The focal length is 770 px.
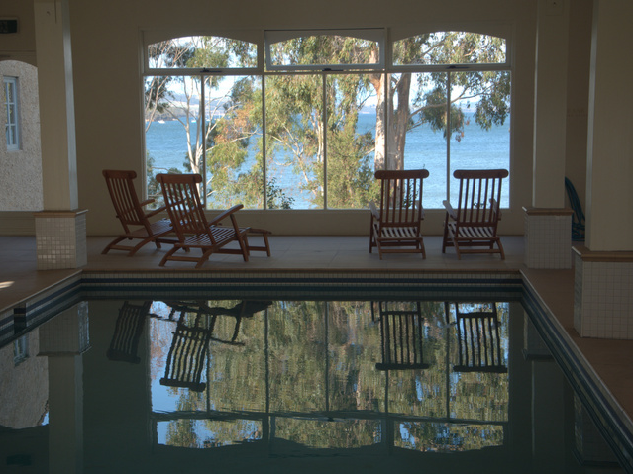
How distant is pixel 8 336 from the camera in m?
6.21

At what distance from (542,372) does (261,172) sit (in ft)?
20.9

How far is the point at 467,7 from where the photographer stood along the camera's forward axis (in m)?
10.1

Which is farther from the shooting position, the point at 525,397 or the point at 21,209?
the point at 21,209

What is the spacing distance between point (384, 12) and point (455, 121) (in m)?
1.75

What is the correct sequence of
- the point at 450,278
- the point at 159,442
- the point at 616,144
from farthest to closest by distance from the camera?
the point at 450,278
the point at 616,144
the point at 159,442

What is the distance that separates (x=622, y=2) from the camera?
16.5ft

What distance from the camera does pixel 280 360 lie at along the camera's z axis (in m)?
5.55

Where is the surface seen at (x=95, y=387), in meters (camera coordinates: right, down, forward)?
(-1.45, 0.99, 5.03)

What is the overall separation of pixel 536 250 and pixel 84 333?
4.50 metres

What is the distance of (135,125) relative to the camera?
421 inches

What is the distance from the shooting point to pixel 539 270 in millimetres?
7806

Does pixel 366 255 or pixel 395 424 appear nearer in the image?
pixel 395 424

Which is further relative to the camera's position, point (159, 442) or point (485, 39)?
point (485, 39)

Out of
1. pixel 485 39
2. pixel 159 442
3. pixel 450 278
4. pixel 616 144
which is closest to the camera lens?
pixel 159 442

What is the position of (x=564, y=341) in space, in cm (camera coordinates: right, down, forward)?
(180, 76, 556)

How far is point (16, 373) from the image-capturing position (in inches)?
208

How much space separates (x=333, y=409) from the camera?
15.0 ft

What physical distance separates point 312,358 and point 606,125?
2611 mm

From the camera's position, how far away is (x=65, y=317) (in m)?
6.91

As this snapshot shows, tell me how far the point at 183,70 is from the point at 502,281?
17.9 ft

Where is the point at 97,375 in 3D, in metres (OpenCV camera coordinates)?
(-1.51, 0.96, 5.28)

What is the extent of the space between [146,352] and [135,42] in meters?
6.01
